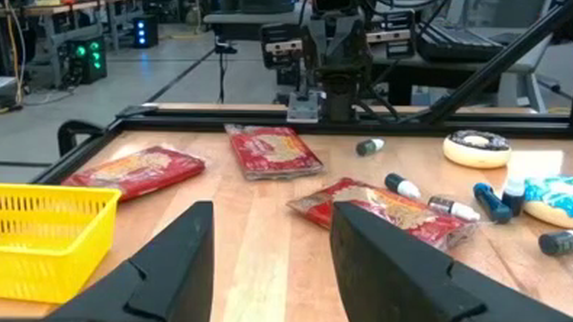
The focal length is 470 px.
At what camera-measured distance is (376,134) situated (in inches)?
29.57

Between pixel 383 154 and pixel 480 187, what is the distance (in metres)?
0.159

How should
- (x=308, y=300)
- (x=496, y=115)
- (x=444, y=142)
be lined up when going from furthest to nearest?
(x=496, y=115) → (x=444, y=142) → (x=308, y=300)

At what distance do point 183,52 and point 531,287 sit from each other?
17.602ft

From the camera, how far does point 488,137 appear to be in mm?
676

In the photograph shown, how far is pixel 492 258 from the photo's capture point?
0.447m

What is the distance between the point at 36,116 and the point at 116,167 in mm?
3420

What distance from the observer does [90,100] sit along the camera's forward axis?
3838mm

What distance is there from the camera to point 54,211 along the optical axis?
0.439 metres

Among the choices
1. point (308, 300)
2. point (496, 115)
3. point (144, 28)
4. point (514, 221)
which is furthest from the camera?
point (144, 28)

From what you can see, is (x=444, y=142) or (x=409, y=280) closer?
(x=409, y=280)

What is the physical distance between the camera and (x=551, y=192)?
0.515 m

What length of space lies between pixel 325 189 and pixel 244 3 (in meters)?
0.824

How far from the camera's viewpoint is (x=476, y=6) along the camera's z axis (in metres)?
1.882

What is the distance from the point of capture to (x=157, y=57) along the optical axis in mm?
5244

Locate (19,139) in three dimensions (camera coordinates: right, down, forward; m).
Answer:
(-1.837, -0.141, 3.026)

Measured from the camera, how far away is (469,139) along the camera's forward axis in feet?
2.178

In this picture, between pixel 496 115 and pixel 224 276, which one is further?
pixel 496 115

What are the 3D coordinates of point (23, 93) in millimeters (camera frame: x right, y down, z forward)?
(-2414, -617, 4028)

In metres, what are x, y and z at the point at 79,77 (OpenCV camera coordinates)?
(-2.036, -0.817, 4.364)

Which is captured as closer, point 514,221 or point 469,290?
point 469,290

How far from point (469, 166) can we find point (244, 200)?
30.3 centimetres

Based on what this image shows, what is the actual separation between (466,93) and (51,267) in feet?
2.035
